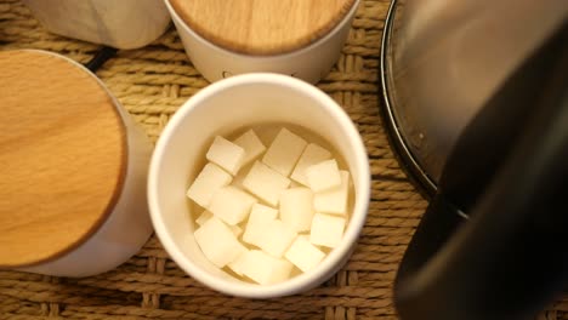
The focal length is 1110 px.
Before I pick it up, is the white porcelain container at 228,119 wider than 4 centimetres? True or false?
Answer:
true
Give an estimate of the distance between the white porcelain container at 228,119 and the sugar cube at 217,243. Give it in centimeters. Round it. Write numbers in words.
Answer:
six centimetres
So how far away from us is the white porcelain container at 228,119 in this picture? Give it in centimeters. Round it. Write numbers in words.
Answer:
fifty-four centimetres
